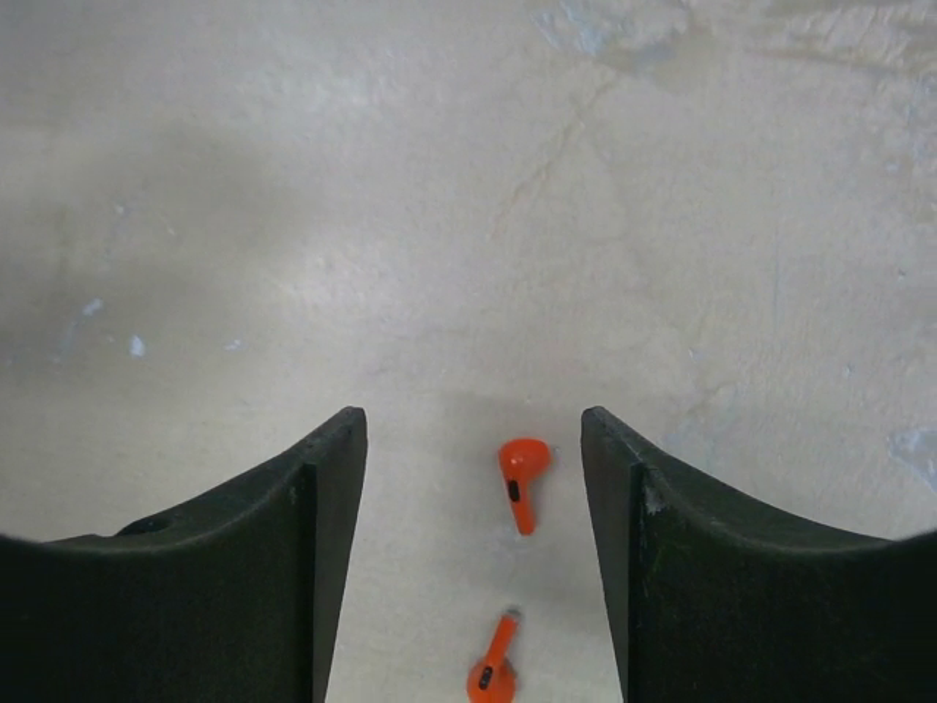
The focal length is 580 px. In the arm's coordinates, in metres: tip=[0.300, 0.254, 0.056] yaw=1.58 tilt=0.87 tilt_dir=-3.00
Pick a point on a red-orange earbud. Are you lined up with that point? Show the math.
Red-orange earbud: pixel (521, 457)
Spot straight below the gripper: (494, 402)
Error right in the picture ≈ 0.010 m
Error up in the picture ≈ -0.016 m
Picture right, in the arm's axes = (cos(yaw), sin(yaw)) = (cos(1.58), sin(1.58)) = (-0.009, 1.000)
Picture up, in the arm's axes = (-sin(yaw), cos(yaw)) = (-1.000, -0.009)
Move = error right · picture right + error up · picture up = 0.010 · (-0.009, 1.000) + (-0.016) · (-1.000, -0.009) = (0.016, 0.010) m
Goal = tip + move = (0.300, 0.254) + (0.016, 0.010) = (0.316, 0.264) m
Length of the move = √(0.016² + 0.010²) = 0.019 m
Lined up (within 0.02 m)? 0.019 < 0.02, so yes
